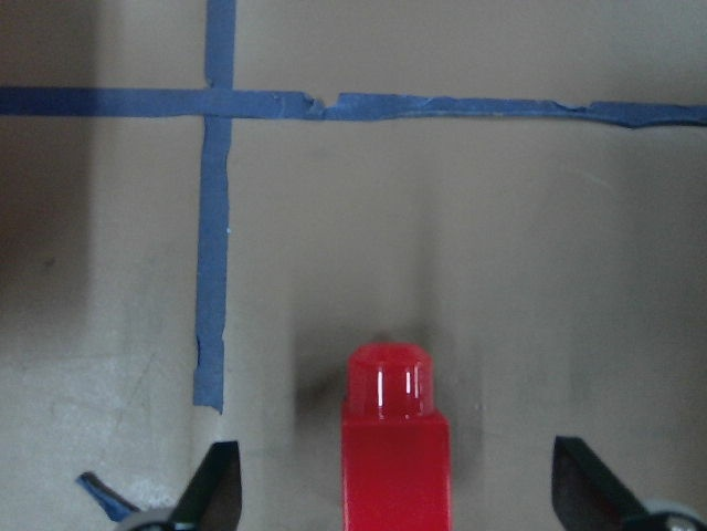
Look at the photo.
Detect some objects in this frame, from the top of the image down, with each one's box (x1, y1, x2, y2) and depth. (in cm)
blue tape: [193, 0, 235, 413]; 17.8 cm
blue tape: [0, 87, 707, 128]; 18.0 cm
red plastic bottle: [342, 343, 451, 531]; 14.6 cm

